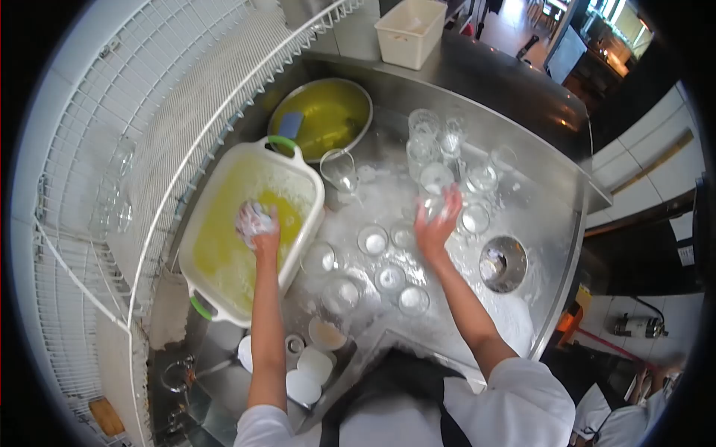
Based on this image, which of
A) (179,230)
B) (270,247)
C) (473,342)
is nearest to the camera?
(473,342)

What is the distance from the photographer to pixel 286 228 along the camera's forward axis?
0.532 m

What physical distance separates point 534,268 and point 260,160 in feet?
2.906

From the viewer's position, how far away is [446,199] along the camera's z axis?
0.422 metres

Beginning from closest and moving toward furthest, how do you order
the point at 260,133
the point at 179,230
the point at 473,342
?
the point at 473,342, the point at 179,230, the point at 260,133

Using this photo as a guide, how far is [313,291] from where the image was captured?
0.637 metres

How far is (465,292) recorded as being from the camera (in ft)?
1.420

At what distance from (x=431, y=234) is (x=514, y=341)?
1.647ft

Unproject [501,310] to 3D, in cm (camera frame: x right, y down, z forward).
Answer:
(42.4, 24.3, 57.4)

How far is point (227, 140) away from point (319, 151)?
297 millimetres

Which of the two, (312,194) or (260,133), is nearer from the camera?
(312,194)

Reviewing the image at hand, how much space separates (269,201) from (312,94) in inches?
15.84

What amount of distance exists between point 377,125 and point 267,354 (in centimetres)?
82.5

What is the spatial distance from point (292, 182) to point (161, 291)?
0.571 meters

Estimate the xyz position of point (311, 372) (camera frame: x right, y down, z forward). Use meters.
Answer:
(-0.229, 0.639, 0.867)

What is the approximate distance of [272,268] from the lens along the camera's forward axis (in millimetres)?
474

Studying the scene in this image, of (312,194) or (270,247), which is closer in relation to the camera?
(270,247)

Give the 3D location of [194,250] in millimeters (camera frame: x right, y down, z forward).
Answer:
(-496, 59, 542)

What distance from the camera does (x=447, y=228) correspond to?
44.3 cm

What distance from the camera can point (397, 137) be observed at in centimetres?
83.2

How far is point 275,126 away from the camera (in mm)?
652

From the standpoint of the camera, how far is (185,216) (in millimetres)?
538
